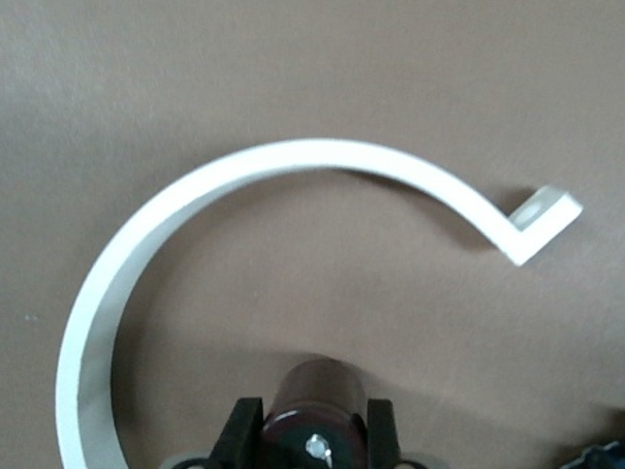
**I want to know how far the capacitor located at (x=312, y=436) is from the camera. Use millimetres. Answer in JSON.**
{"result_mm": 130}

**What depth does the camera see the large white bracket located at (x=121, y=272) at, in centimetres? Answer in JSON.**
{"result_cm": 16.1}

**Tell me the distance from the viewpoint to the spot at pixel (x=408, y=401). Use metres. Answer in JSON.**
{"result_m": 0.180}

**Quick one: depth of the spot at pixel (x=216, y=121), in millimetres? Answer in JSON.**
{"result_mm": 180}

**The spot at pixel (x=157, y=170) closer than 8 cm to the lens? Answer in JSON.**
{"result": false}

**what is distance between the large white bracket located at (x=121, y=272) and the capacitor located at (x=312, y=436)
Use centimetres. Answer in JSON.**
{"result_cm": 7.4}

